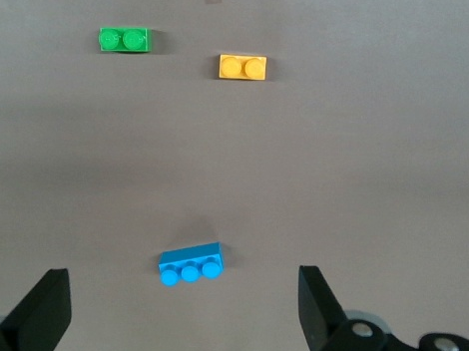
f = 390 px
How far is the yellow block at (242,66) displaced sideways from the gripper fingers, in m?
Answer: right by 0.053
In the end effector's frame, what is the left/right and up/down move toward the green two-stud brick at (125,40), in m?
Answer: left by 0.102, up by 0.146
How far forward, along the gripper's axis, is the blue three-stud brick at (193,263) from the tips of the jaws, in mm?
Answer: 406
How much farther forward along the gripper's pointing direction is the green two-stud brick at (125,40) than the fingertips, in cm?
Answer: 35.4
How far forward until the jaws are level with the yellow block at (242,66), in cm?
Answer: 37.1
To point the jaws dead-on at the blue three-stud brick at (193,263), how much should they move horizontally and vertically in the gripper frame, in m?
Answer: left by 0.017, down by 0.180
